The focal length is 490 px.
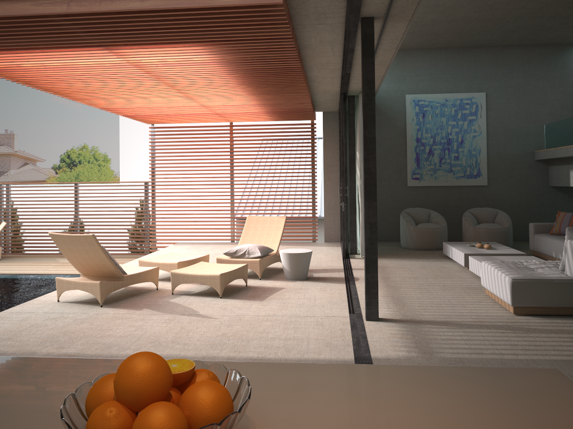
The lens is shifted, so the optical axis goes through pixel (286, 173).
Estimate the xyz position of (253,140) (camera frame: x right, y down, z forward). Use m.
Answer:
(-0.76, -0.76, 11.44)

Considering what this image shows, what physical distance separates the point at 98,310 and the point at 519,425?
5.22 metres

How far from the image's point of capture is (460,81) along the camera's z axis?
36.0 ft

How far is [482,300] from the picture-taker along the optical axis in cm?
554

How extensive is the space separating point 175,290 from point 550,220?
843 centimetres

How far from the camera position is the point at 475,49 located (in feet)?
35.9

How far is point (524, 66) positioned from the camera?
1085cm

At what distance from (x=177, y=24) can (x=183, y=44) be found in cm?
69

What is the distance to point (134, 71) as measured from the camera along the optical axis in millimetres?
6185

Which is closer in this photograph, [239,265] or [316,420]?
[316,420]

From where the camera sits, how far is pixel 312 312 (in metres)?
5.17

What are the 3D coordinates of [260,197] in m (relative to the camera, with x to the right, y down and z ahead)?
(-0.81, 0.76, 15.36)

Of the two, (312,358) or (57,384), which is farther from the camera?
(312,358)

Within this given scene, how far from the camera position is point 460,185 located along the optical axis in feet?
35.9

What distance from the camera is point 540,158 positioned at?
10.5 m

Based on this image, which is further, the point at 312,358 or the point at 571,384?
the point at 312,358

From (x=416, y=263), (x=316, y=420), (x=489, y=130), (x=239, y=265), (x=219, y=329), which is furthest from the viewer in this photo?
(x=489, y=130)

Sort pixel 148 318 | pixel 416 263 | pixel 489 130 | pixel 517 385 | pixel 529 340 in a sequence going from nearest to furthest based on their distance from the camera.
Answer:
1. pixel 517 385
2. pixel 529 340
3. pixel 148 318
4. pixel 416 263
5. pixel 489 130

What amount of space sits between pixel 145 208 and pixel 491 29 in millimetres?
8458

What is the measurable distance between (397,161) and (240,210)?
3.75 m

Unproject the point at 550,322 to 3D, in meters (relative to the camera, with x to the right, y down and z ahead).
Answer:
(2.48, 1.40, 4.66)

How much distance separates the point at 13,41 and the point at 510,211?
32.4 feet

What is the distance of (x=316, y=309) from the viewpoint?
528 cm
